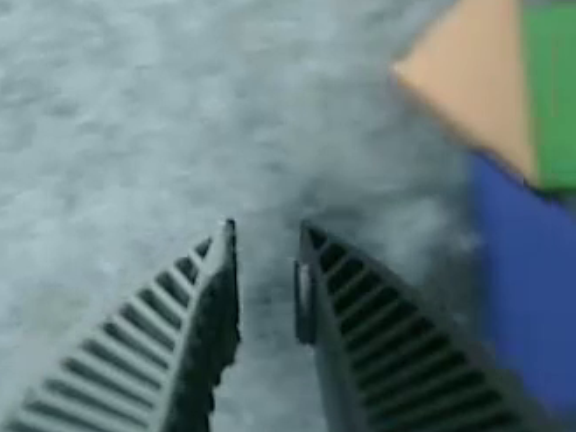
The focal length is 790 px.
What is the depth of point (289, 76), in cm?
15.9
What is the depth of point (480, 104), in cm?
14.6
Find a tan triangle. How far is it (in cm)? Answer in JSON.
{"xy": [464, 70], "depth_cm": 14.8}
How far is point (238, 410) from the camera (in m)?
0.15
